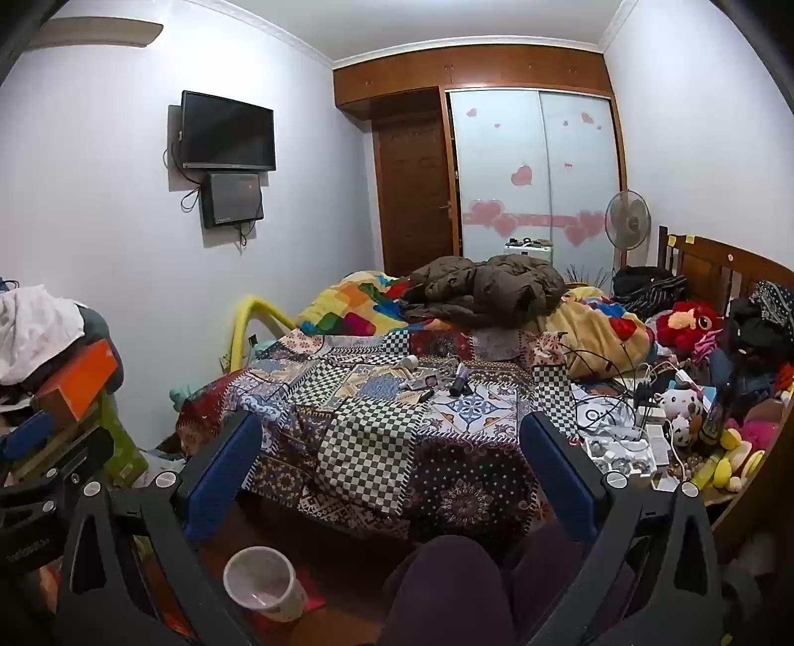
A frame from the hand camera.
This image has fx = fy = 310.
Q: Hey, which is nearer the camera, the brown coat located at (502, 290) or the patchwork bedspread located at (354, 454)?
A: patchwork bedspread
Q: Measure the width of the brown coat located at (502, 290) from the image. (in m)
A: 0.204
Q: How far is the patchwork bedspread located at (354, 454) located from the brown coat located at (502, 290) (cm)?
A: 57.8
